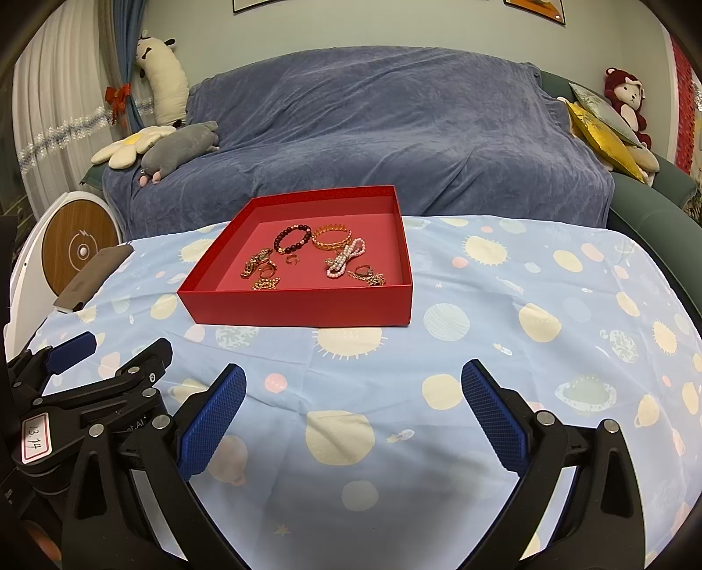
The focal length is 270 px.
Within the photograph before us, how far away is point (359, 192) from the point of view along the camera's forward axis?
40.8 cm

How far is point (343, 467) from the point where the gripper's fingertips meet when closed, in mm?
96

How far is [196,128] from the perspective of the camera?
1.012m

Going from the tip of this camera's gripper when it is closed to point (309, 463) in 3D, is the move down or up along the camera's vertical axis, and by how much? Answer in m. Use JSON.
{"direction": "down", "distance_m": 0.091}

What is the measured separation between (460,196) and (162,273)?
2.669 feet

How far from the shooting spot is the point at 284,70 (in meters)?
1.074

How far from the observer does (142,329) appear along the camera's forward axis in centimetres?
27.0

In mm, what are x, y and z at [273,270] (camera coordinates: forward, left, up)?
(335, 100, 18)

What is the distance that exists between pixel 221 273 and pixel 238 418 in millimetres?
208

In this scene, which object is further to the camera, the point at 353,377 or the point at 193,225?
the point at 193,225

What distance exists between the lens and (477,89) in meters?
0.955

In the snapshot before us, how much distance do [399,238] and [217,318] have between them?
0.230 metres

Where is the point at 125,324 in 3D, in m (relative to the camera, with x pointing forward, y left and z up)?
(0.277, 0.316, -0.056)

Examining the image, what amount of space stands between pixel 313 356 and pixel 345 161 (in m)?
0.708

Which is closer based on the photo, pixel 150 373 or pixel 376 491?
pixel 150 373

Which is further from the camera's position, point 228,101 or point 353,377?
point 228,101

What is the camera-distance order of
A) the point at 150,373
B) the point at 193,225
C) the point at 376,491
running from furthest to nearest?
the point at 193,225
the point at 376,491
the point at 150,373

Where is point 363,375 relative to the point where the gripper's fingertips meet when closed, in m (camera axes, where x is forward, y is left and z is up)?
(0.088, -0.009, -0.039)

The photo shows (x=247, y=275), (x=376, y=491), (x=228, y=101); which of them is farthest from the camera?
(x=228, y=101)

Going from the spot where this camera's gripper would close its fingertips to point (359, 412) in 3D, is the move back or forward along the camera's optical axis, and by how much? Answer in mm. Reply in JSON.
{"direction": "forward", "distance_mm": 62}

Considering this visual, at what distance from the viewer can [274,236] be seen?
1.331 ft

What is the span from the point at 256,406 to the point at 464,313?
0.215m

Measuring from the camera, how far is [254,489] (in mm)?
143

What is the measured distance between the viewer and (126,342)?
25.3 cm

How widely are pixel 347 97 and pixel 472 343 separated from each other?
3.856 feet

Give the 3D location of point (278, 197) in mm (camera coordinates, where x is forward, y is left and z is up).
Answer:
(420, 120, 143)

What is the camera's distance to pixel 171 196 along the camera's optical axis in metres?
0.863
